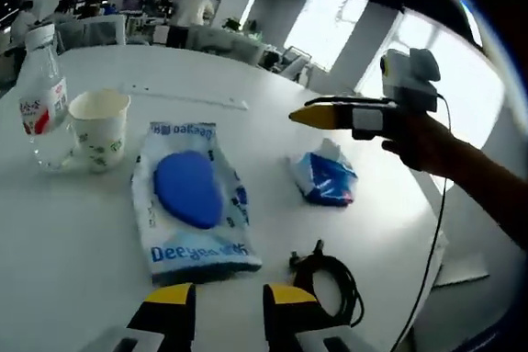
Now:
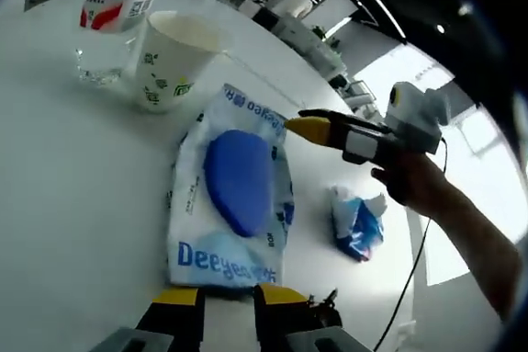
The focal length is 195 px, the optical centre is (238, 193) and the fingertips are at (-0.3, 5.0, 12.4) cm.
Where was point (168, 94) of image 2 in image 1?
[108, 153]
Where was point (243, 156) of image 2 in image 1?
[184, 170]
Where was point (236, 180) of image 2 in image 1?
[184, 191]
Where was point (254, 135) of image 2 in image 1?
[188, 150]
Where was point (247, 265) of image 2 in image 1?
[216, 247]
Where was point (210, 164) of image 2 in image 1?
[159, 188]
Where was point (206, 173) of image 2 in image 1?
[158, 196]
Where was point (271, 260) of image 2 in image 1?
[237, 237]
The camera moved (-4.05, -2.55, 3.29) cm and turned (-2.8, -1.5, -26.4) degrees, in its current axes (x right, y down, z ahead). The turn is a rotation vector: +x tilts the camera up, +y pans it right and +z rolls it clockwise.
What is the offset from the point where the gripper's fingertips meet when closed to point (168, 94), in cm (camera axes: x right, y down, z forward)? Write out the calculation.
In image 1: (108, 153)
Lens distortion: too large to triangulate
Estimated depth: about 15.2 cm
Right of the camera: about -6.4 cm
Down from the camera: about -9.0 cm
Offset = (right, down, depth) - fingertips = (-6.4, -9.0, 15.2) - (-0.3, 5.0, 12.4) = (-6.1, -14.0, 2.8) cm
Between the fingers? no
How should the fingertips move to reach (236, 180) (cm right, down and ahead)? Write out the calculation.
In image 1: (184, 191)
Lens distortion: small
Without the rotation = (184, 191) rotated by (2.8, 1.5, 26.4) degrees = (198, 159)
Parallax in x = 198 - 236 = -38 px
Pixels from centre = 198 - 238 = -40 px
Depth = (focal length * move right - pixels from centre * move ahead) / parallax = (195 * (-4.05) - (-40) * 3.29) / (-38) = (-789.75 - (-131.6)) / (-38) = -658.15 / (-38) = 17.3 cm
Right of the camera = (x - centre x) * depth / focal length = (236 - 238) * 17.3 / 195 = -0.2 cm
Down from the camera = (y - centre y) * depth / focal length = (180 - 193) * 17.3 / 195 = -1.2 cm
Offset = (right, down, depth) - fingertips = (-0.2, -1.2, 17.3) - (-0.3, 5.0, 12.4) = (0.1, -6.2, 4.9) cm
Between the fingers? no
